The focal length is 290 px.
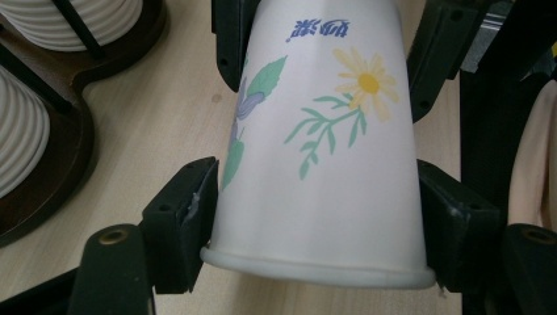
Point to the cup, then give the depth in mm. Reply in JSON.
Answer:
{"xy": [321, 151], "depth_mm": 59}

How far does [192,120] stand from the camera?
168mm

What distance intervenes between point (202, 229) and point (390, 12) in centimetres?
7.7

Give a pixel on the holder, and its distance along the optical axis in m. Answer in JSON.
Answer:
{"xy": [71, 124], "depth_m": 0.150}

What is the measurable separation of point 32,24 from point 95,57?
30 mm

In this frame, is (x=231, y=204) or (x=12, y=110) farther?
(x=12, y=110)

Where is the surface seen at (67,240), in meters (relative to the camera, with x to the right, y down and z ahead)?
(-0.104, 0.041, 0.139)

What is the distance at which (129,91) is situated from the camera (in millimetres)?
173

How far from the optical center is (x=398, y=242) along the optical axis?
5.8 cm

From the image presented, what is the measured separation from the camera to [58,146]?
14.5 centimetres

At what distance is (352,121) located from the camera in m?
0.06

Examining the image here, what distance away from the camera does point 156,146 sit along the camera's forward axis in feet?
0.53

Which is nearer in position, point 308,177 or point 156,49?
point 308,177

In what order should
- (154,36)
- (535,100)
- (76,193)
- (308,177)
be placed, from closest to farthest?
(308,177) < (76,193) < (154,36) < (535,100)

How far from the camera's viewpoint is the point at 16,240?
0.451 feet

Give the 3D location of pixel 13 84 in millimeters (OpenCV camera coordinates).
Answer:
(-123, -34, 131)

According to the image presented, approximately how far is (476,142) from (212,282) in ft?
0.72

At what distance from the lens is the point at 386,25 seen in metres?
0.07

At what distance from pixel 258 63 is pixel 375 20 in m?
0.03
